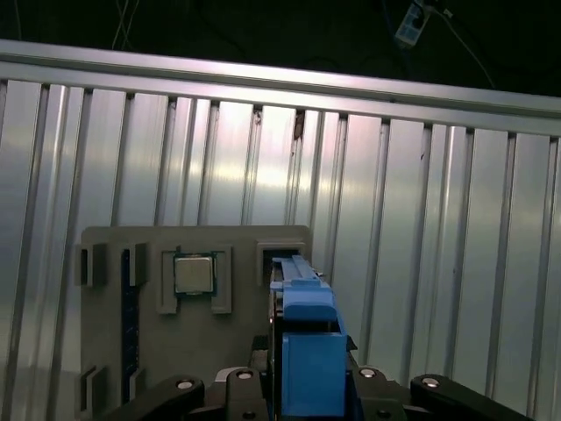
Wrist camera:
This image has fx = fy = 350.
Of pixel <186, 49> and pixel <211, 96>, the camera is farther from pixel <186, 49>.
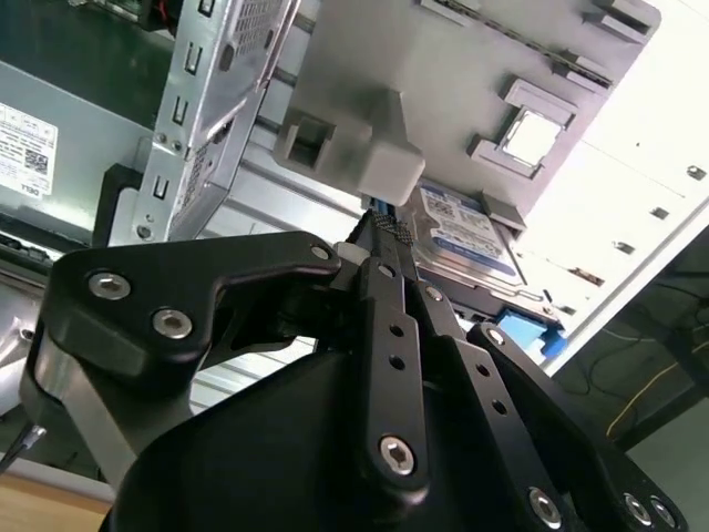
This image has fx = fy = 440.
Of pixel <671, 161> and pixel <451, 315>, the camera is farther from pixel <671, 161>.
